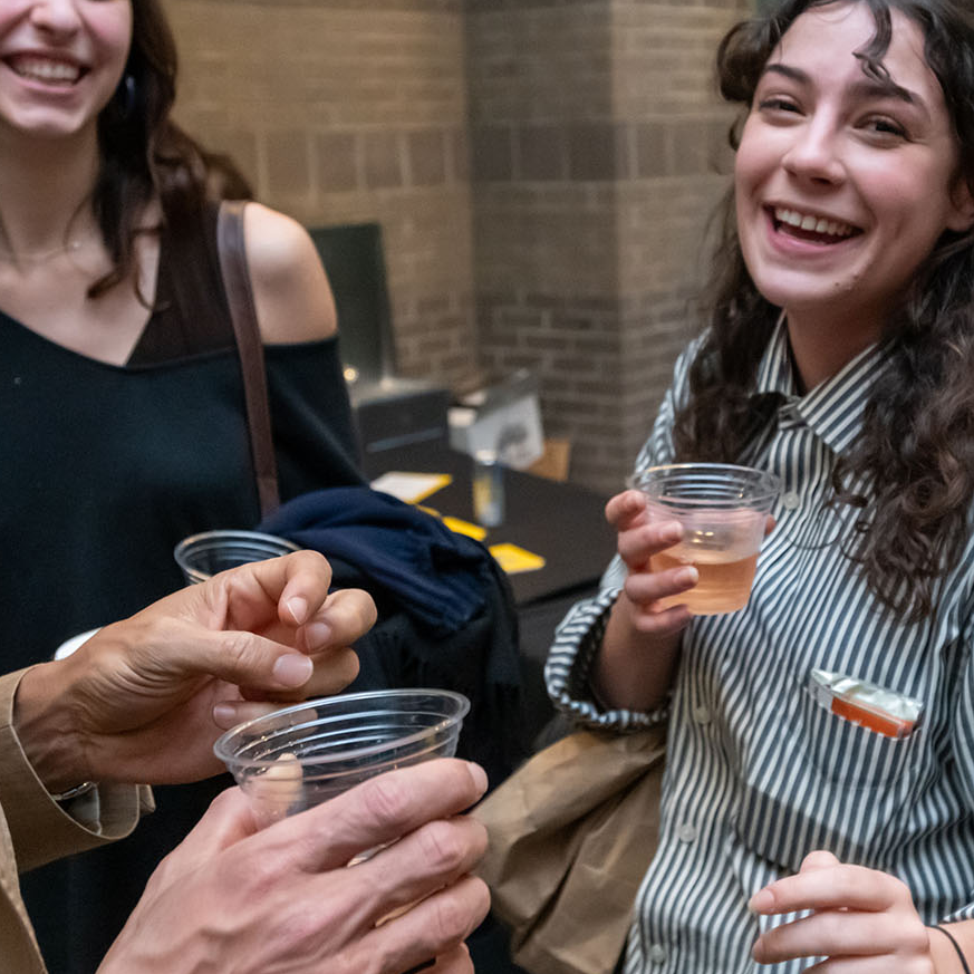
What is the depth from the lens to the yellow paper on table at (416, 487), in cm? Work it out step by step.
Opposite edges: (372, 482), (447, 486)
Physical span across the line of sight ≈ 16.8 cm
Apparent span = √((447 - 372)² + (486 - 482)²) = 75 px
Focal length ≈ 1560 px
Distance from the camera = focal length × physical span / apparent span = 1560 × 16.8 / 75 = 349.4 cm
